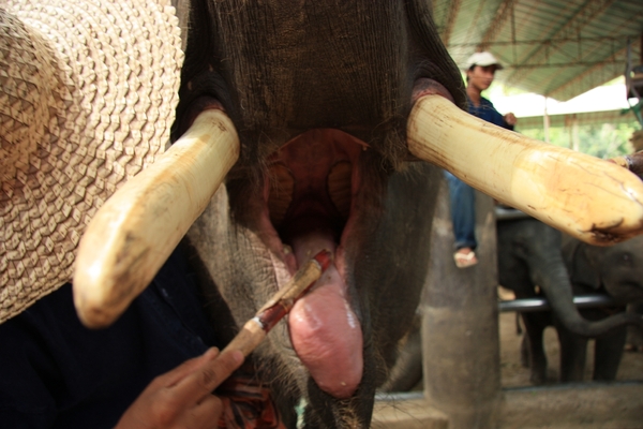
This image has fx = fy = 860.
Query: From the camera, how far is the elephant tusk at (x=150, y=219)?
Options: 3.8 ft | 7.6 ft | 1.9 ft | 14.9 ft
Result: 3.8 ft
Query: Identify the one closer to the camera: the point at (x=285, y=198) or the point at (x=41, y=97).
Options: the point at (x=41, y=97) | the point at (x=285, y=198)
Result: the point at (x=41, y=97)
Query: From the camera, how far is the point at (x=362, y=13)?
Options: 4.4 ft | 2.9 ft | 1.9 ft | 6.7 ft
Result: 4.4 ft
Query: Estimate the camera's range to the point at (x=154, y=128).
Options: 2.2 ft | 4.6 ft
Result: 4.6 ft
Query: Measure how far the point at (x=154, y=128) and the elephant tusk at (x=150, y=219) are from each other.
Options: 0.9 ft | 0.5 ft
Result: 0.9 ft
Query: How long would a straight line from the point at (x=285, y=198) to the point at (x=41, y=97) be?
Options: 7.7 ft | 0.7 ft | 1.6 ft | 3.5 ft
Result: 1.6 ft
